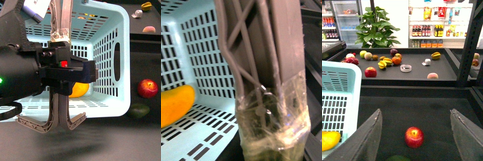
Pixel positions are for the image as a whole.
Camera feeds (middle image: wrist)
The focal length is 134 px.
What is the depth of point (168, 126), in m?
0.254
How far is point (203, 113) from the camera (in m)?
0.283
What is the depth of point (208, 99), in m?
0.315
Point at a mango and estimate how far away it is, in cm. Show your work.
Position in the image: (168, 107)
Endpoints: (162, 92), (174, 122)
Size in pixels = √((174 − 162)² + (122 − 92)²) = 32 px
Actual size ≈ 6.3 cm
Distance from the camera = focal length × actual size ÷ size in pixels = 134 × 6.3 ÷ 32 = 26.4 cm
